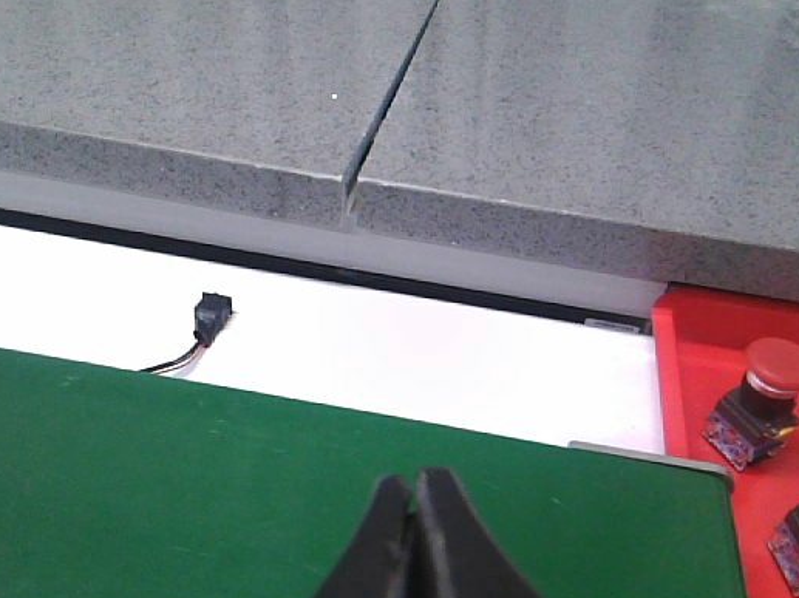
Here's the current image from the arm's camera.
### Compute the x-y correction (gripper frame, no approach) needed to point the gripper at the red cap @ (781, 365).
195mm to the right, 94mm down

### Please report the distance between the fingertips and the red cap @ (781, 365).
355mm

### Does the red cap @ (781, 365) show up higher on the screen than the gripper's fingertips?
yes

